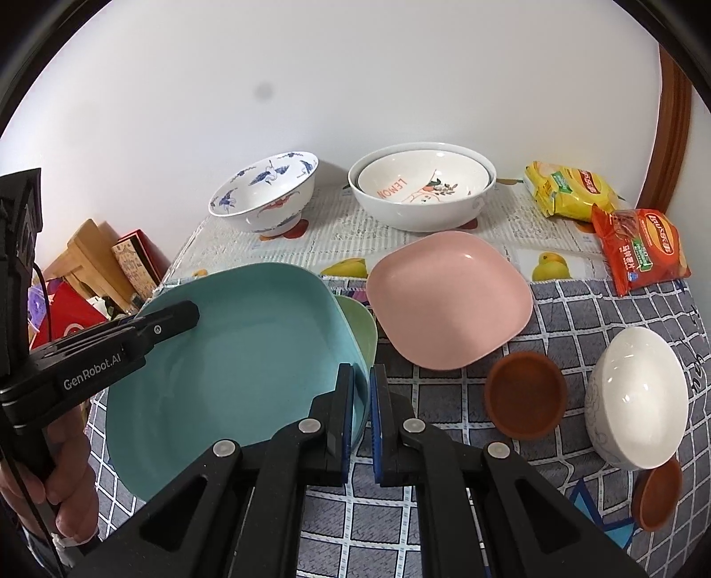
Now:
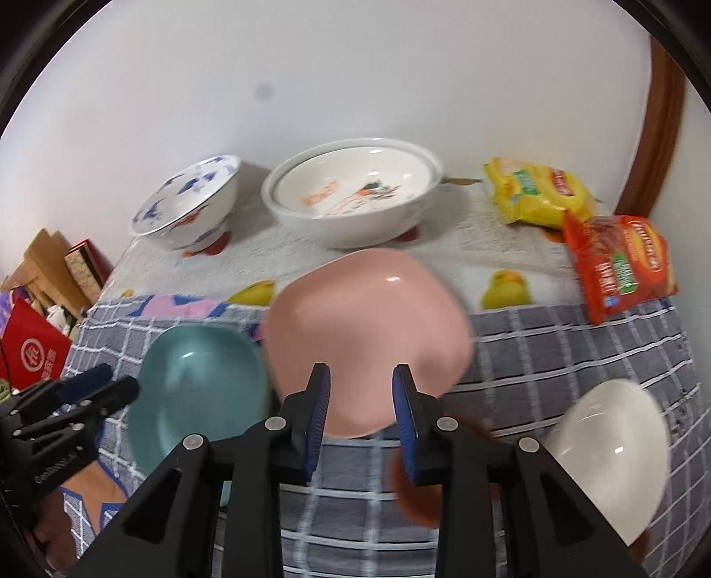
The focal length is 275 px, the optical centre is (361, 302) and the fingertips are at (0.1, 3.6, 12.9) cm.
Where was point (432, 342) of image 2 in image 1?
[501, 302]
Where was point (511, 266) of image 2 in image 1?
[553, 249]
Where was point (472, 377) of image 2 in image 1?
[532, 330]
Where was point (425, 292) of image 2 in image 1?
[493, 265]
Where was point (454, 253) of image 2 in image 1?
[507, 239]
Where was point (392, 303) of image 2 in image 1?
[467, 274]
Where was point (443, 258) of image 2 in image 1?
[499, 243]
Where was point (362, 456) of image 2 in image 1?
[454, 392]
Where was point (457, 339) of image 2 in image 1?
[521, 298]
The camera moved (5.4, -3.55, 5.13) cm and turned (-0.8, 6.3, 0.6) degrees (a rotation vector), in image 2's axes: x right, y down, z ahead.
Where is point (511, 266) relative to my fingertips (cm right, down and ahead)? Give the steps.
Same point in image 1: (553, 249)
Lens distortion: too large to triangulate
Depth by eye ≈ 25.2 cm
Right of the camera ≈ 15.5 cm
Down from the camera ≈ -3.8 cm
From the fingertips = (right, down, depth) − fingertips = (15.5, -3.8, 25.2) − (0.1, 3.6, 12.9) = (15.4, -7.4, 12.3) cm
Between the fingers? no
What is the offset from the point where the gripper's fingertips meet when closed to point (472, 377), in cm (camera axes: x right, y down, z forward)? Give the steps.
Same point in image 1: (532, 330)
Lens distortion: large, but it has little effect on this depth
With the camera's turn undone = (532, 330) rotated by (0.8, -6.3, -0.6) degrees = (493, 323)
Shift in y = 323 − 377 = -54 px
Pixels from centre = 323 − 302 = 21 px
Depth = (focal length × move down − pixels from centre × move ahead) ÷ shift = (275 × (-3.55) − 21 × 5.13) ÷ (-54) = (-976.25 − 107.73) ÷ (-54) = -1083.98 ÷ (-54) = 20.1 cm
Right of the camera ≈ 8.8 cm
Down from the camera ≈ 5.9 cm
From the fingertips = (right, down, depth) − fingertips = (8.8, 5.9, 20.1) − (0.1, 3.6, 12.9) = (8.7, 2.3, 7.2) cm
Between the fingers? no
